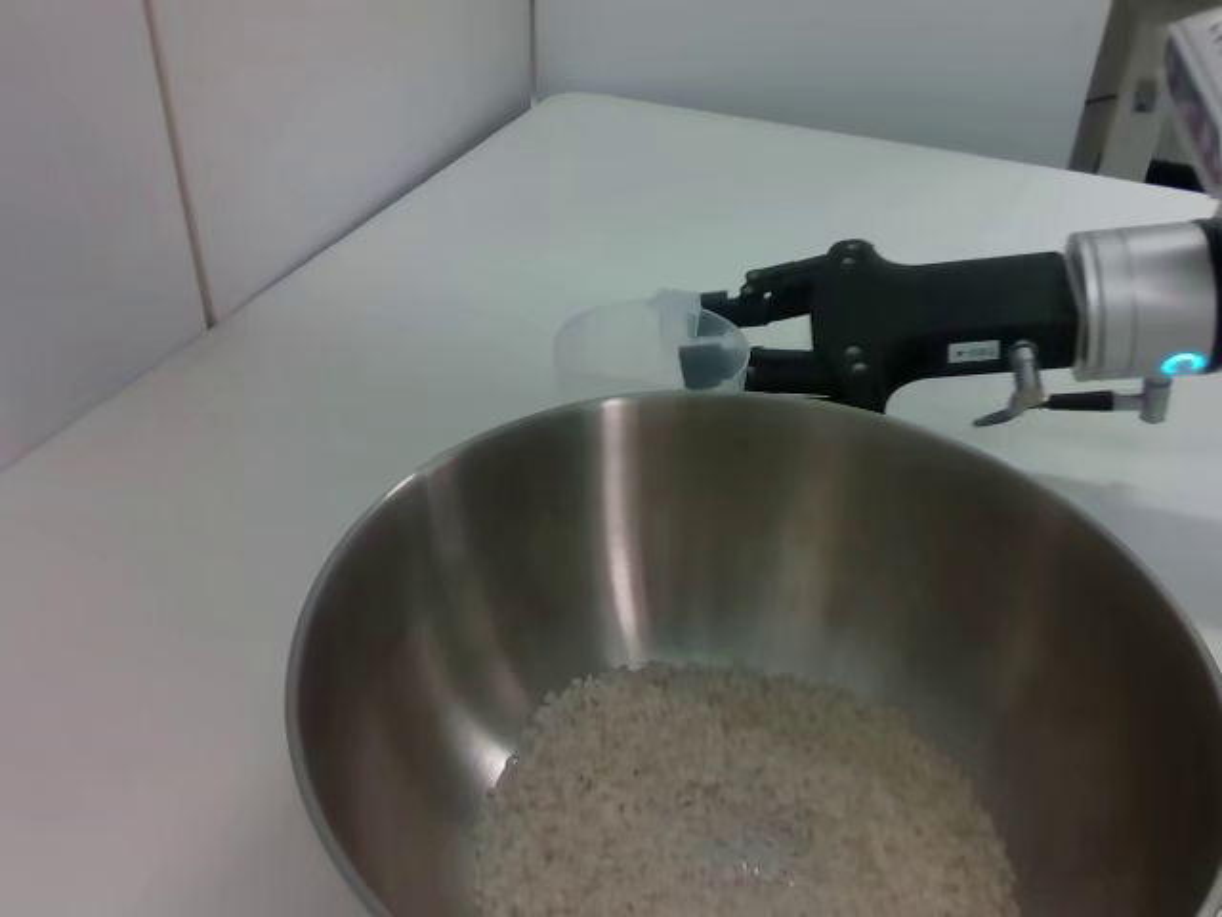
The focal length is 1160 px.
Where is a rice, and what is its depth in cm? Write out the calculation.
Position in the image: (669, 791)
Edges: (493, 790), (970, 790)
Span in pixels = 970 - 493 = 477 px
True span ≈ 14.2 cm
Depth = focal length * true span / span in pixels = 1160 * 14.2 / 477 = 34.5 cm
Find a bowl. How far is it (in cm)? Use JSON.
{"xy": [837, 545], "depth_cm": 38.0}
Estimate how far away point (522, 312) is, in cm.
59.3
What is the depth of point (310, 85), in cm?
60.4
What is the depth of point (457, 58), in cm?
73.9
